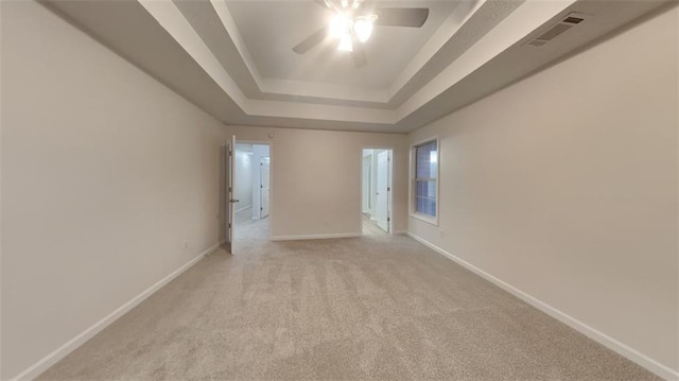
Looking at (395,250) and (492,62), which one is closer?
(492,62)

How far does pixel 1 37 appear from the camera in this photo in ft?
3.93

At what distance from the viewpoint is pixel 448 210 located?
354 cm

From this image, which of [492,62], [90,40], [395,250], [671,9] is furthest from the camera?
[395,250]

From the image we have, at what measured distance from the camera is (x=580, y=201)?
1.83m

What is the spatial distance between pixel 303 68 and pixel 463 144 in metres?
2.50

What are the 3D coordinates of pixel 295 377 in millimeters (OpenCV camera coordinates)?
(-273, 1158, 1371)

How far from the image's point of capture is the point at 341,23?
1808 millimetres

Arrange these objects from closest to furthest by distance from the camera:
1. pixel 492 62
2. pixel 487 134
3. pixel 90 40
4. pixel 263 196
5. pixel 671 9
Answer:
1. pixel 671 9
2. pixel 90 40
3. pixel 492 62
4. pixel 487 134
5. pixel 263 196

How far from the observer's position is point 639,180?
1.50 meters

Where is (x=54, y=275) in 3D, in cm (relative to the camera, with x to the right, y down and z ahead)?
(-187, 56, 145)

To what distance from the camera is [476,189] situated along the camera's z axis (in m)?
2.96

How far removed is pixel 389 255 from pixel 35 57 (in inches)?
156

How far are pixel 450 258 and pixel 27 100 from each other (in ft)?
14.5

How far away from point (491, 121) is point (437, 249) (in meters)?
2.14

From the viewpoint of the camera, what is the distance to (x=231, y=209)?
3.65 meters

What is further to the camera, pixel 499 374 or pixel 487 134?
pixel 487 134

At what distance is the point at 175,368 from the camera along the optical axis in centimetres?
142

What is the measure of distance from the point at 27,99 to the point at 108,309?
161 centimetres

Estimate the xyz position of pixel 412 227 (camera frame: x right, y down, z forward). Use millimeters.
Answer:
(1561, 798, 4750)

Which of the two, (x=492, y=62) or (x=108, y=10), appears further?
(x=492, y=62)

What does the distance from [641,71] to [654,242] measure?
1143 millimetres

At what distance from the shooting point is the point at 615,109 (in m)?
1.61
